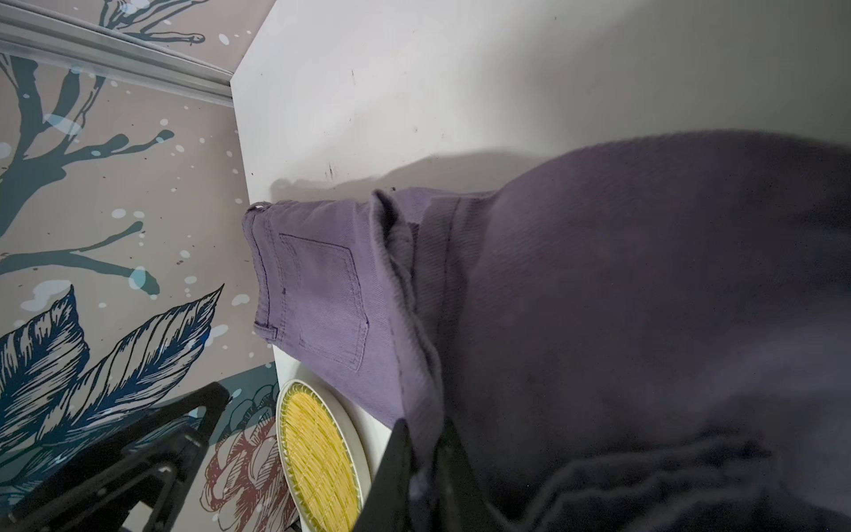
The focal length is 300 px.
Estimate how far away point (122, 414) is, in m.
0.40
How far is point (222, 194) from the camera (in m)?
0.51
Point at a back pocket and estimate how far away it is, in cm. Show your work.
Position in the image: (326, 324)
Edge pixels: (322, 242), (325, 356)
Span in the image = √((325 - 322)² + (356 - 242)²) = 114 px
Physical span ≈ 11.8 cm
Depth = focal length × physical span / span in the image = 300 × 11.8 / 114 = 31.1 cm
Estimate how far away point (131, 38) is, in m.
0.42
